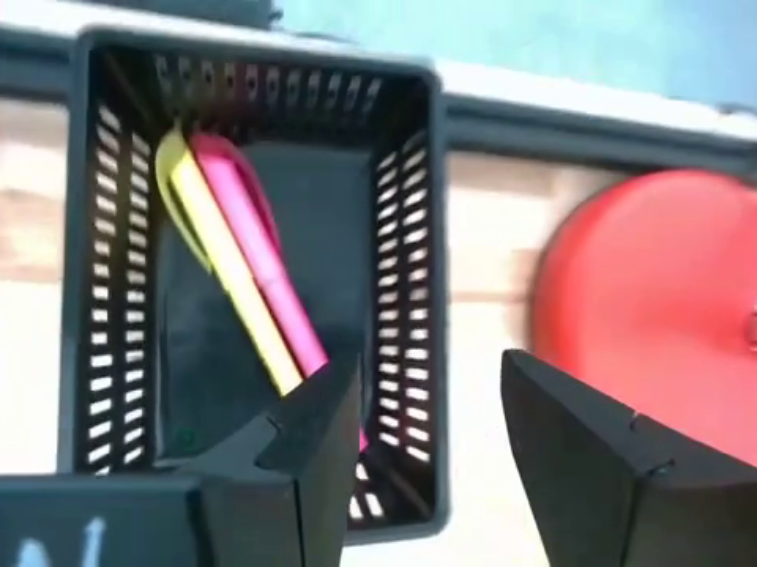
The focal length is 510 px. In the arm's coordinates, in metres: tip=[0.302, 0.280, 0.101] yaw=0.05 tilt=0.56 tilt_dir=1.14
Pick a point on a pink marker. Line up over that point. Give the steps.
Pink marker: at (267, 259)
Spot straight below the gripper: (344, 369)
Error right in the image ≈ -0.033 m
Error up in the image ≈ 0.042 m
Image right, in the arm's axes = (cos(yaw), sin(yaw)) = (cos(0.05), sin(0.05)) = (0.999, 0.050)
Image up, in the arm's axes = (-sin(yaw), cos(yaw)) = (-0.050, 0.999)
Move = error right × image right + error up × image up = -0.033 × (0.999, 0.050) + 0.042 × (-0.050, 0.999) = (-0.035, 0.040) m
Target = tip + move = (0.302, 0.280) + (-0.035, 0.040) = (0.267, 0.320) m
Length of the move = √((-0.035)² + 0.040²) = 0.053 m
Lined up before moving (within 0.02 m)? 0.053 ≥ 0.02, so no
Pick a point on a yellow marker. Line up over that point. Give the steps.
Yellow marker: at (221, 259)
Spot straight below the gripper: (344, 369)
Error right in the image ≈ -0.050 m
Error up in the image ≈ 0.041 m
Image right, in the arm's axes = (cos(yaw), sin(yaw)) = (cos(0.05), sin(0.05)) = (0.999, 0.050)
Image up, in the arm's axes = (-sin(yaw), cos(yaw)) = (-0.050, 0.999)
Move = error right × image right + error up × image up = -0.050 × (0.999, 0.050) + 0.041 × (-0.050, 0.999) = (-0.052, 0.038) m
Target = tip + move = (0.302, 0.280) + (-0.052, 0.038) = (0.250, 0.318) m
Length of the move = √((-0.052)² + 0.038²) = 0.064 m
Lined up before moving (within 0.02 m)? 0.064 ≥ 0.02, so no
